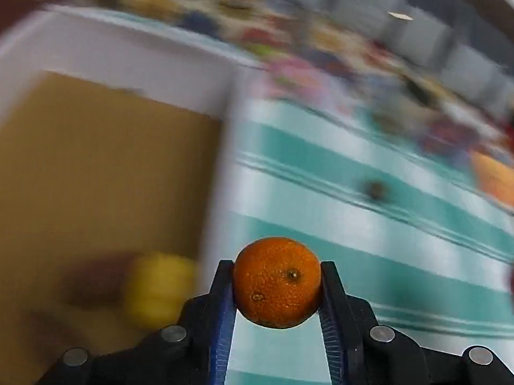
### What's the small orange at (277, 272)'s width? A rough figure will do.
Best guess: 0.03 m.

